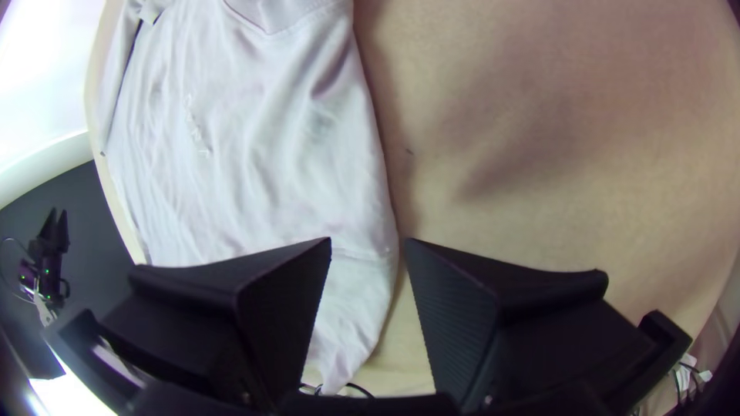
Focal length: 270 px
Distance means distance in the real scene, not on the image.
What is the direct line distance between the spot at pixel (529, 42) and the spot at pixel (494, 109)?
~3.3 cm.
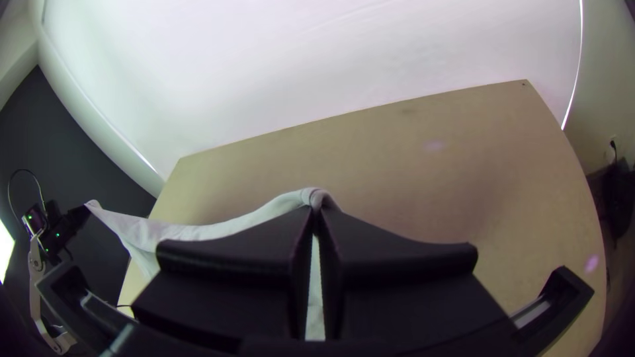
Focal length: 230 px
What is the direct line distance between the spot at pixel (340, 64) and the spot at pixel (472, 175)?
~34.2 cm.
